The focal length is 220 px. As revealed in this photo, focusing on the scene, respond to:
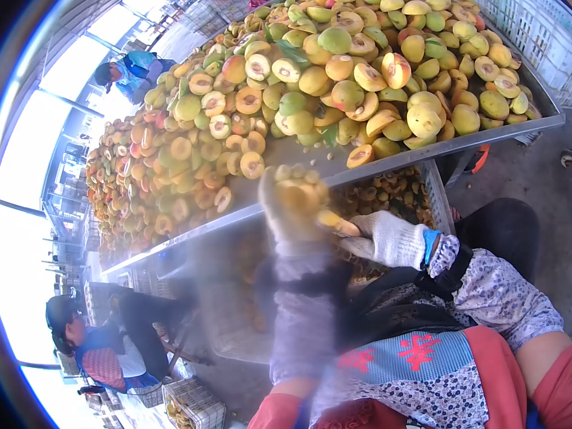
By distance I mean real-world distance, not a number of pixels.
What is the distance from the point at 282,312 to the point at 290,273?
0.06m

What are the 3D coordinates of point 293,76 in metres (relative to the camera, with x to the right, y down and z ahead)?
(0.003, -0.259, 0.357)

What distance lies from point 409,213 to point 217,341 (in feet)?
2.66

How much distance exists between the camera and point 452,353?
14.3 cm

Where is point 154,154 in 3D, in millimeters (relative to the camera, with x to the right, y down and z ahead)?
(-418, -185, 581)

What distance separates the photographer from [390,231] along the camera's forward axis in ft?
0.86

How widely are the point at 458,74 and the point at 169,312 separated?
189.1 cm

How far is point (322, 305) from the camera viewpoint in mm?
287

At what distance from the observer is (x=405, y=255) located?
9.66 inches

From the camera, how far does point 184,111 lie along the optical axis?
0.42m

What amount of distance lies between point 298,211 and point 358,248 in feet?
0.32

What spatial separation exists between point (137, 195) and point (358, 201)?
742mm

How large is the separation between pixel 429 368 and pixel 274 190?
29.2cm

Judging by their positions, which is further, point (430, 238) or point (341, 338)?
point (341, 338)

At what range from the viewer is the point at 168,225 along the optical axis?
0.58 meters

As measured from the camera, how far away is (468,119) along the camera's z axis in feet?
0.77

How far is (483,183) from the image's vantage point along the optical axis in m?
0.49

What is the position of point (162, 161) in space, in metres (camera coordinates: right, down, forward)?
(-0.342, -0.141, 0.521)

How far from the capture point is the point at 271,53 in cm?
37.6
